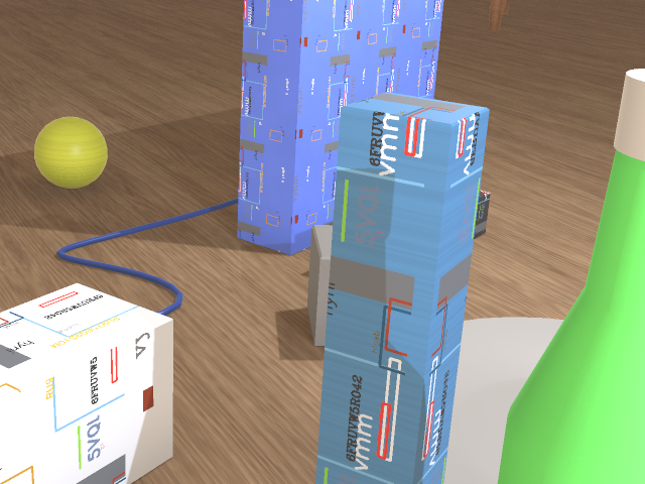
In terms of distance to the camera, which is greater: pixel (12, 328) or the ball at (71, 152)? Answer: The ball at (71, 152) is more distant.
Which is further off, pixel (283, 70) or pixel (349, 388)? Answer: Pixel (283, 70) is farther.
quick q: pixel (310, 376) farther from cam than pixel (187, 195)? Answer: No.
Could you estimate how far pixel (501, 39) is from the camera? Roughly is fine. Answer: Estimated at 2062 mm.
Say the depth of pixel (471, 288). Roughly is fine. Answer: Its depth is about 692 mm.
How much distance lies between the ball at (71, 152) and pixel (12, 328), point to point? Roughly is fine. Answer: About 438 mm, straight-line.
